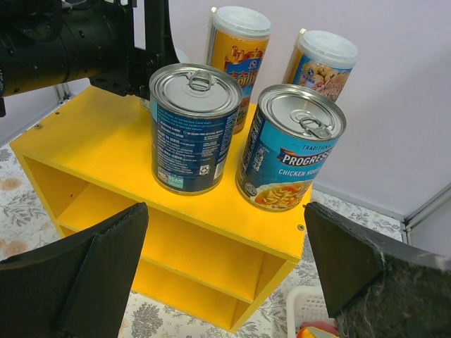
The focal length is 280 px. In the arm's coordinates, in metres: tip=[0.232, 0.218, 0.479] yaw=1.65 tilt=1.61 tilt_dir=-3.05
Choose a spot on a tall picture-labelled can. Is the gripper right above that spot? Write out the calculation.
Tall picture-labelled can: at (240, 31)
Going straight down, the gripper lands at: (203, 289)
Offset right in the image ≈ 0.010 m
Offset up in the image ≈ 0.212 m
Image right, in the arm's axes = (cos(yaw), sin(yaw)) = (cos(1.65), sin(1.65)) = (-0.079, 0.997)
Image up, in the arm's axes = (-sin(yaw), cos(yaw)) = (-0.997, -0.079)
Move = offset right * image right + offset up * image up = 0.010 * (-0.079, 0.997) + 0.212 * (-0.997, -0.079) = (-0.212, -0.007) m
Goal = tip + move = (0.232, 0.218) + (-0.212, -0.007) = (0.020, 0.211) m
Distance to move = sqrt((-0.212)^2 + (-0.007)^2) = 0.212 m
Lined up (within 0.02 m)? 0.212 >= 0.02, so no
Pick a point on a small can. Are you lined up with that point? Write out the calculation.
Small can: at (298, 126)
Going straight down, the gripper lands at: (203, 289)
Offset right in the image ≈ 0.068 m
Offset up in the image ≈ 0.113 m
Image right, in the arm's axes = (cos(yaw), sin(yaw)) = (cos(1.65), sin(1.65)) = (-0.079, 0.997)
Image up, in the arm's axes = (-sin(yaw), cos(yaw)) = (-0.997, -0.079)
Move = offset right * image right + offset up * image up = 0.068 * (-0.079, 0.997) + 0.113 * (-0.997, -0.079) = (-0.118, 0.059) m
Goal = tip + move = (0.232, 0.218) + (-0.118, 0.059) = (0.114, 0.277) m
Distance to move = sqrt((-0.118)^2 + 0.059^2) = 0.132 m
Lined up (within 0.02 m)? 0.132 >= 0.02, so no
